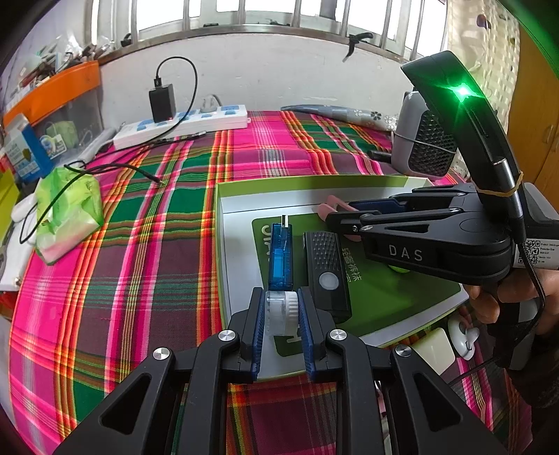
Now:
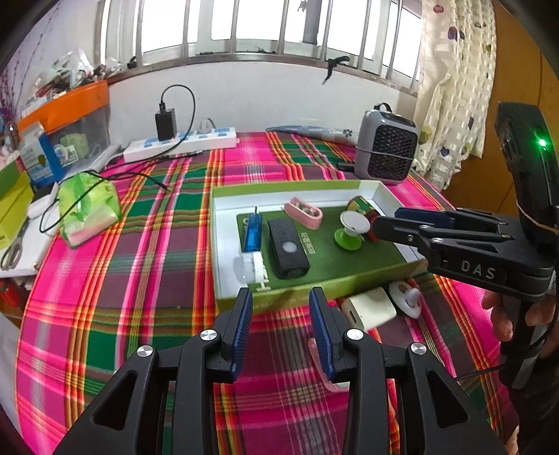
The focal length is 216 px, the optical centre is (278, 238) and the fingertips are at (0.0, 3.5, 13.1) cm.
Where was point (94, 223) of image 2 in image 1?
[68, 234]
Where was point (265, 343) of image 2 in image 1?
[300, 414]
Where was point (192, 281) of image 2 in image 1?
[193, 326]
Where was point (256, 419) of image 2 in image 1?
out of view
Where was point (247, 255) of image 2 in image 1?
[276, 295]
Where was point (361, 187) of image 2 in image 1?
[407, 184]
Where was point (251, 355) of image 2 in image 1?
[279, 426]
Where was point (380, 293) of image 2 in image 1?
[441, 335]
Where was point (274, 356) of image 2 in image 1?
[311, 429]
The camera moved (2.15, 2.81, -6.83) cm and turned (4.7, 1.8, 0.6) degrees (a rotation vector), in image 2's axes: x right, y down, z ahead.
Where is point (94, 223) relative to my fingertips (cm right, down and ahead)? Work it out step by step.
In image 1: (68, 234)
Lens distortion: too large to triangulate
Depth by eye ≈ 19.7 cm
Right of the camera ≈ -23.2 cm
Down from the camera ≈ -1.8 cm
From the fingertips = (right, down, depth) - fingertips = (-23.2, -1.8, 19.7) - (0.0, 3.5, 13.1) = (-23.2, -5.3, 6.6) cm
Between the fingers? no
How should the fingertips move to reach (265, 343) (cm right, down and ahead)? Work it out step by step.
In image 1: (300, 414)
Lens distortion: too large to triangulate
Depth by eye ≈ 15.5 cm
Right of the camera ≈ -1.0 cm
Down from the camera ≈ 8.3 cm
From the fingertips = (right, down, depth) - fingertips = (-1.0, 8.3, 15.5) - (0.0, 3.5, 13.1) = (-1.0, 4.8, 2.4) cm
Between the fingers? no
